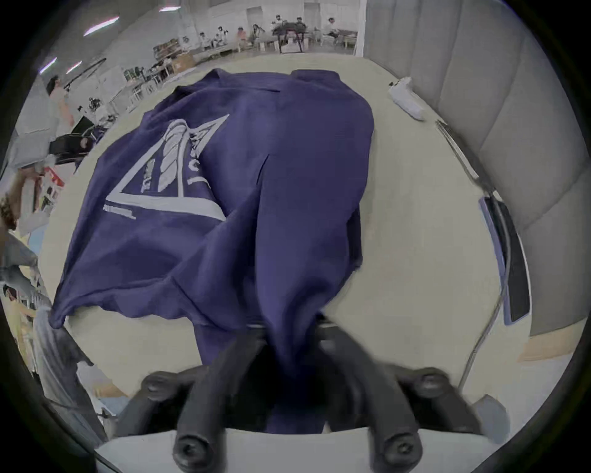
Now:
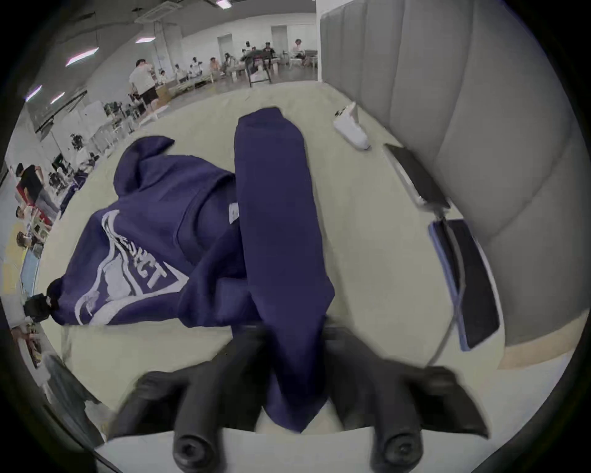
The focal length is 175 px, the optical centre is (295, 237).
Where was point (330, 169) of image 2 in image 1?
[392, 128]
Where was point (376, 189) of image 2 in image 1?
[436, 156]
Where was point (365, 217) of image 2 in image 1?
[430, 177]
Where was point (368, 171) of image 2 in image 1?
[426, 139]
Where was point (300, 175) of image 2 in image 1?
[369, 125]
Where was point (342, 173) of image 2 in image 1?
[404, 135]
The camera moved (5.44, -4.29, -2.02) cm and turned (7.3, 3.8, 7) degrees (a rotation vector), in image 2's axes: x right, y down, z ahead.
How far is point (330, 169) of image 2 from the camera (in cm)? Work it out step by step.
In image 1: (392, 128)
Lens distortion: too large to triangulate
Depth ≈ 23.9 cm
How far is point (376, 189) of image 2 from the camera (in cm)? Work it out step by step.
In image 1: (436, 156)
Lens distortion: too large to triangulate
Depth ≈ 21.4 cm
